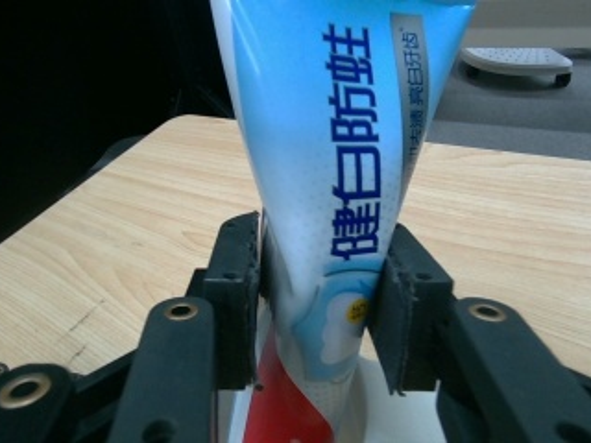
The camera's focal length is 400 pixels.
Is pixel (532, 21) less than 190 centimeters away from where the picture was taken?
yep

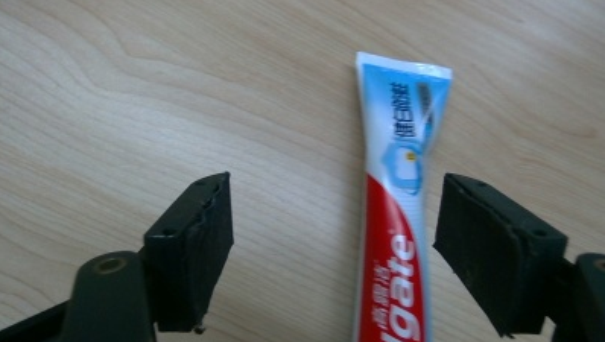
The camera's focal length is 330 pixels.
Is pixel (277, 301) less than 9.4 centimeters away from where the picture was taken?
nope

